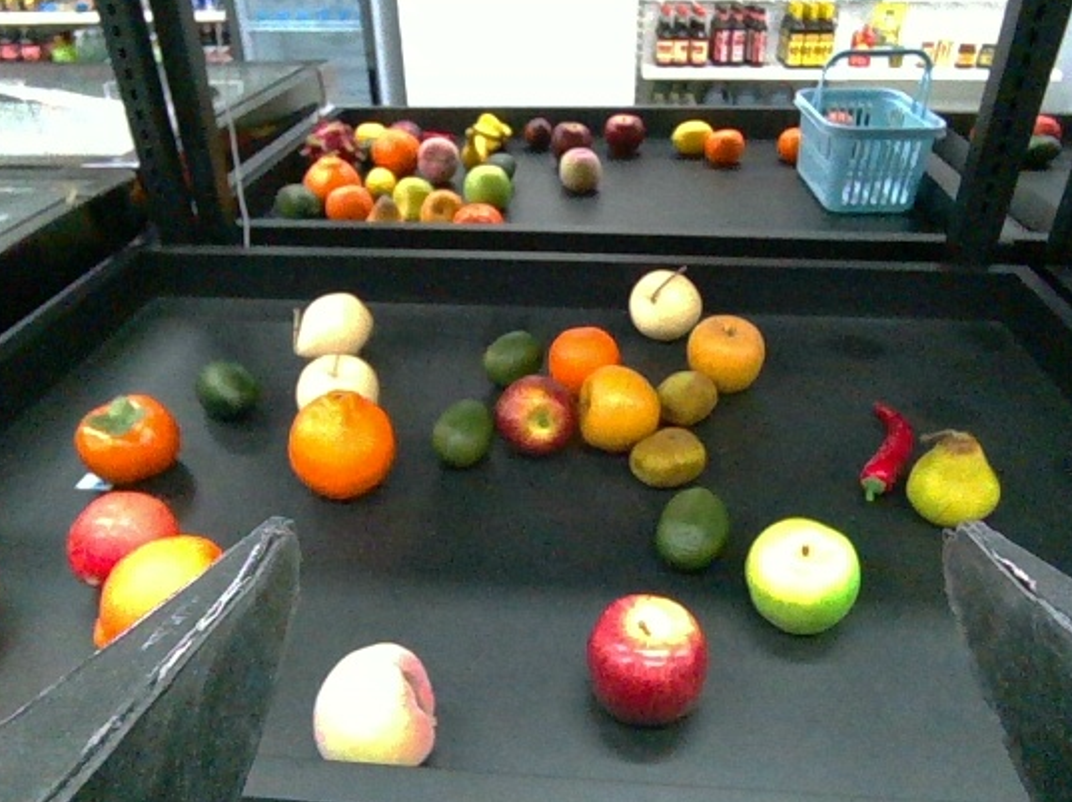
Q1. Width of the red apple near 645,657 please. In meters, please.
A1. Roughly 0.079 m.

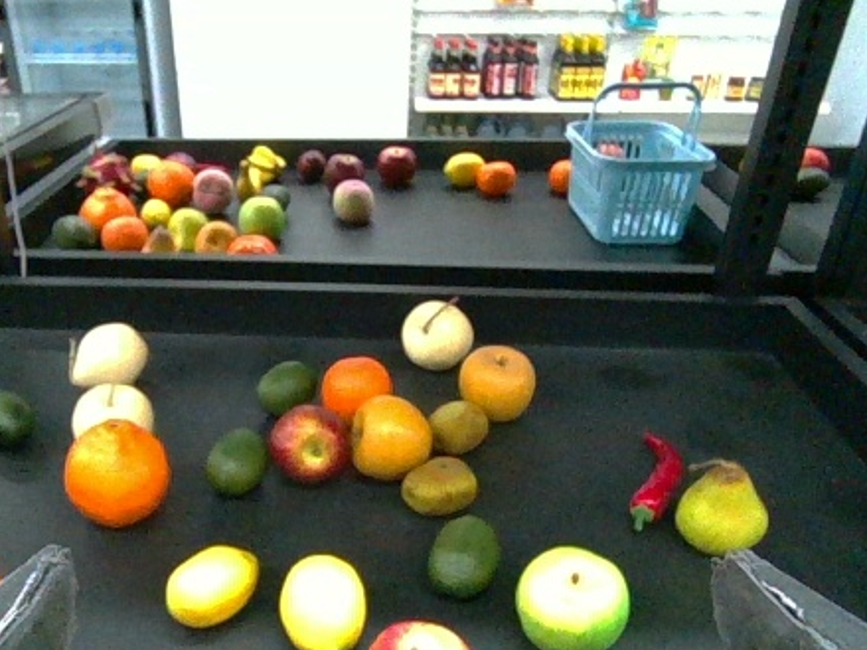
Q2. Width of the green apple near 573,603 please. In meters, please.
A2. Roughly 0.083 m.

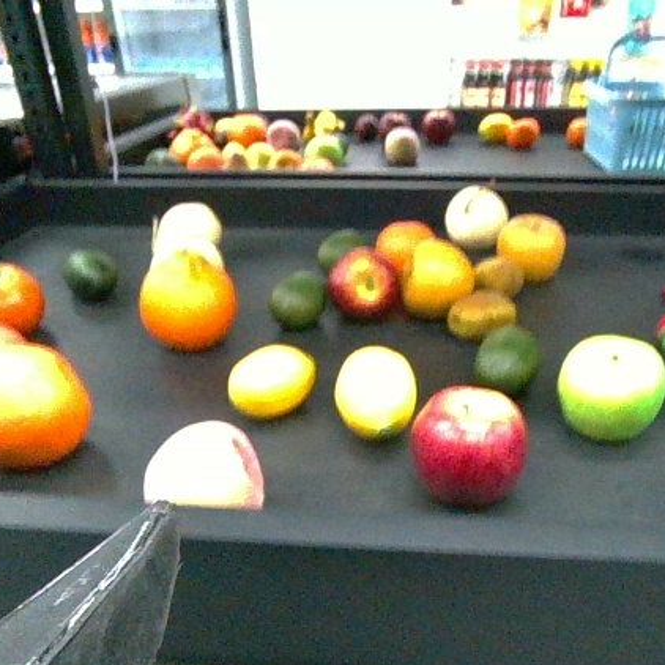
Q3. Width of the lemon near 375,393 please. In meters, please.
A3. Roughly 0.069 m.

